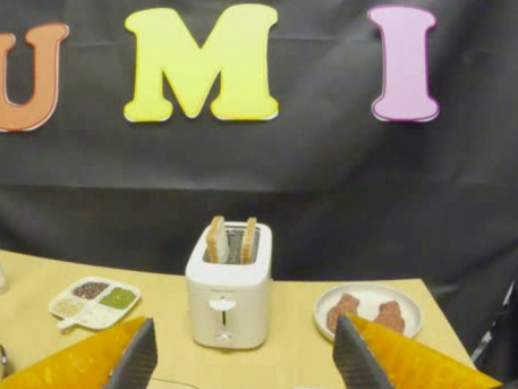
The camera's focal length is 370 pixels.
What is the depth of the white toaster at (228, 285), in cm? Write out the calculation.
Physical size ≈ 12.6 cm
Opposite edges: (187, 285), (270, 285)
Apparent size = 270 - 187 = 83 px
Depth = focal length * physical size / apparent size = 370 * 12.6 / 83 = 56.2 cm
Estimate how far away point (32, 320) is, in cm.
59.8
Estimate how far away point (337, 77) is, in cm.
84.0
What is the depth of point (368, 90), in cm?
83.8
